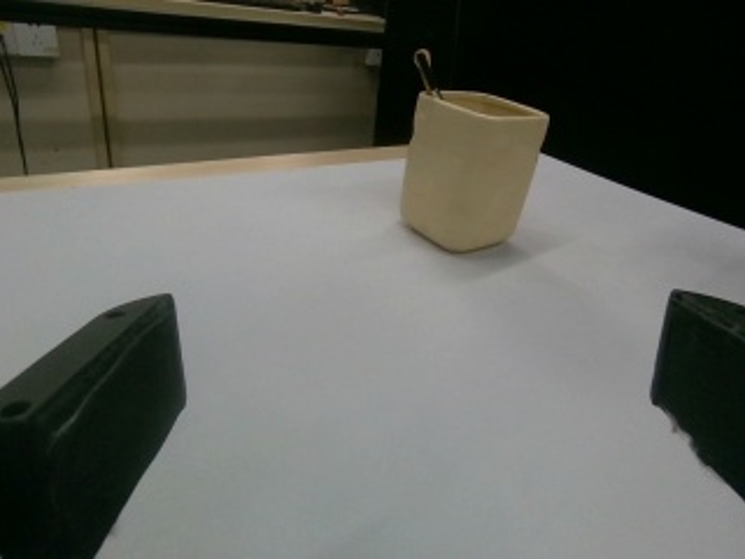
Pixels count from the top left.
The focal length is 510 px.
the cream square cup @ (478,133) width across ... 10 cm
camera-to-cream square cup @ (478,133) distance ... 35 cm
